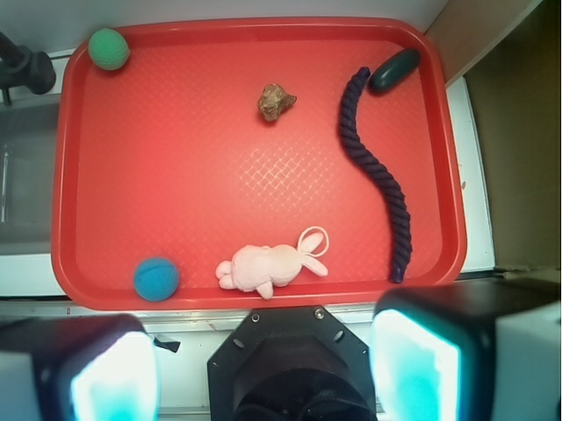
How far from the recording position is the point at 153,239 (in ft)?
0.949

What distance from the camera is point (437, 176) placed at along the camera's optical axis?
30.3cm

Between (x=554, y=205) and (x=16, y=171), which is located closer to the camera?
(x=554, y=205)

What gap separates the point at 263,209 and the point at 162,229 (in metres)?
0.104

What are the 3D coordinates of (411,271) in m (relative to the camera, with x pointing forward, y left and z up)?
(0.293, -0.149, -0.058)

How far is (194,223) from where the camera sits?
29.2 centimetres

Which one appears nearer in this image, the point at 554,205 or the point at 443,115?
the point at 554,205

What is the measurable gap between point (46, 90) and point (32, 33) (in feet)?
0.222

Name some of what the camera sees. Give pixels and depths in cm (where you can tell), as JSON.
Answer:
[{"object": "red tray", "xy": [65, 175], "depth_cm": 28.5}, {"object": "pink plush toy", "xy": [268, 267], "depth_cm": 25.5}, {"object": "green ball", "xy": [109, 48], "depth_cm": 28.6}, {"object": "blue crocheted ball", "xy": [156, 278], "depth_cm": 25.3}, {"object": "blue rope", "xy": [377, 171]}]

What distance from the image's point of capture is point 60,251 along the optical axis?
0.896ft

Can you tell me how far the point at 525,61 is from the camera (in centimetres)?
23.3

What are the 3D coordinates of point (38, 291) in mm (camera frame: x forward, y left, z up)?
(292, 246, -83)

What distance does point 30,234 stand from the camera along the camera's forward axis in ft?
0.980

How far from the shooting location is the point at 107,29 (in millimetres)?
289

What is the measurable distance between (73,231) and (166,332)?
14.0 cm

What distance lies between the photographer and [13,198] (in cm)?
30.1

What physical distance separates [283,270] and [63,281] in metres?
0.213
